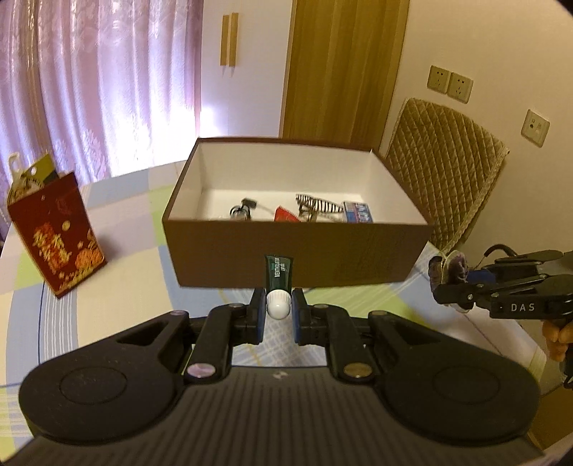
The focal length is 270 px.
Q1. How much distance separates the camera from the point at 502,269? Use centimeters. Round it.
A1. The camera is 21 centimeters from the point at 502,269.

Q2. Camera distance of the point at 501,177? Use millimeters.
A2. It's roughly 630 millimeters from the lens.

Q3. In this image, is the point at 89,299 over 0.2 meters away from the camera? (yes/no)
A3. Yes

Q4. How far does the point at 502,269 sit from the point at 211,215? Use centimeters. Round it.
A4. That's roughly 46 centimeters.

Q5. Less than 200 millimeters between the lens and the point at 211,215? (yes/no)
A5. No

